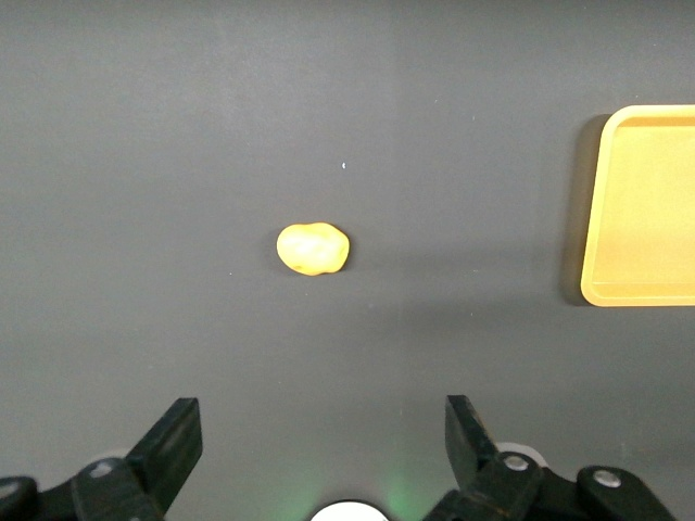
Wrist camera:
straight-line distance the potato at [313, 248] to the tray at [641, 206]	45.0 centimetres
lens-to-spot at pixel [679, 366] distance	63.3 centimetres
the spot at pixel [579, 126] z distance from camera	54.7 centimetres
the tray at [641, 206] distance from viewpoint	57.0 centimetres
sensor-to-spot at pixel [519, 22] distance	51.6 centimetres
